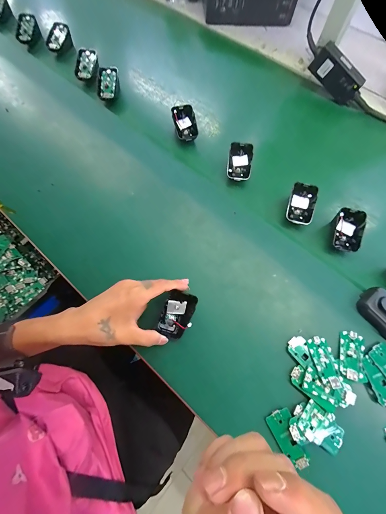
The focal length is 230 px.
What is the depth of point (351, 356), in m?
0.316
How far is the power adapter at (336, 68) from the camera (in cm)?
49.1
